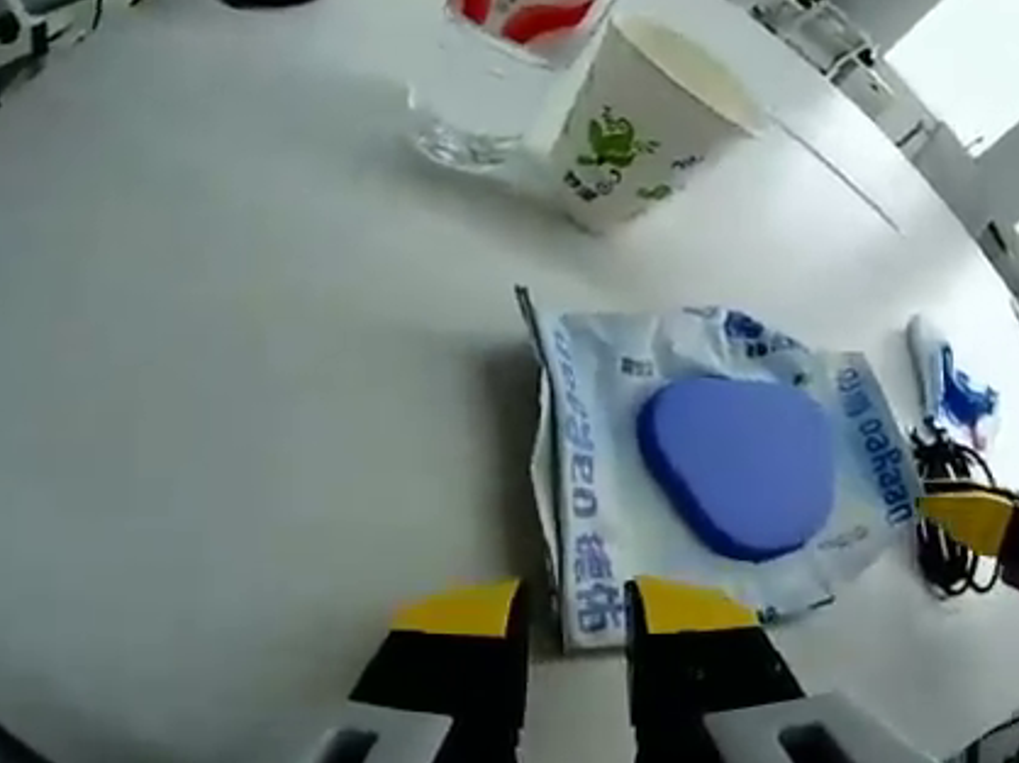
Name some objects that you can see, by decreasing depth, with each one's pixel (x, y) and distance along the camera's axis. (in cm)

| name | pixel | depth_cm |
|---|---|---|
| blue and white package | [956, 403] | 35.1 |
| black coiled cable | [947, 566] | 23.9 |
| blue oval object | [749, 466] | 18.0 |
| paper cup | [652, 108] | 16.4 |
| blue and white package | [605, 525] | 14.5 |

